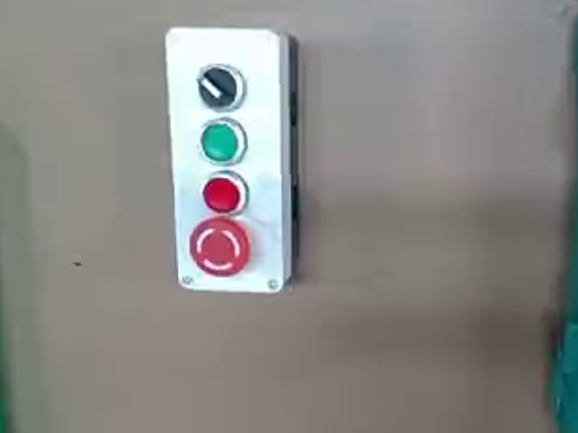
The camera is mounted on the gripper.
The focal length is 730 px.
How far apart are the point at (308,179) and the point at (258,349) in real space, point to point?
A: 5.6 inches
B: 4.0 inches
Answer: A
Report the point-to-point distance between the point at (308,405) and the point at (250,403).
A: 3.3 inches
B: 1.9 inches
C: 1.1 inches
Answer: B
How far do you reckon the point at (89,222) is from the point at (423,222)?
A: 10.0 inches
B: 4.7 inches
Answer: A
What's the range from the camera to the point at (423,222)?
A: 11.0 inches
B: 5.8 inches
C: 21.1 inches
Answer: C
